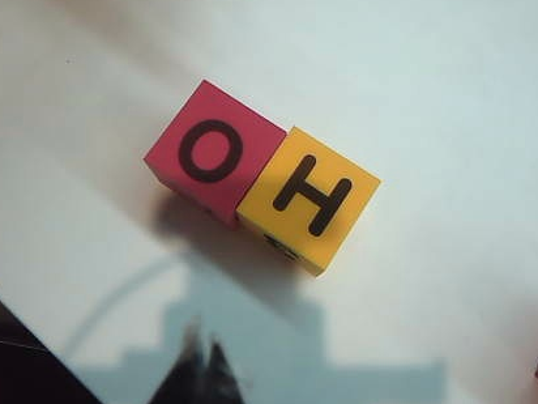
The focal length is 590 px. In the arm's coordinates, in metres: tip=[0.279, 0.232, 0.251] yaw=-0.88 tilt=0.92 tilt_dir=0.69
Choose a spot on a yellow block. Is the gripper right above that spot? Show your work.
Yellow block: pixel (310, 195)
Going straight down, the gripper lands at: (245, 353)
Error right in the image ≈ 0.030 m
Error up in the image ≈ 0.069 m
Image right, in the arm's axes = (cos(yaw), sin(yaw)) = (cos(-0.88), sin(-0.88)) = (0.637, -0.771)
Image up, in the arm's axes = (-sin(yaw), cos(yaw)) = (0.771, 0.637)
Move = error right * image right + error up * image up = 0.030 * (0.637, -0.771) + 0.069 * (0.771, 0.637) = (0.072, 0.021) m
Goal = tip + move = (0.279, 0.232) + (0.072, 0.021) = (0.351, 0.253) m
Distance to move = sqrt(0.072^2 + 0.021^2) = 0.075 m
Lined up (within 0.02 m)? 0.075 >= 0.02, so no
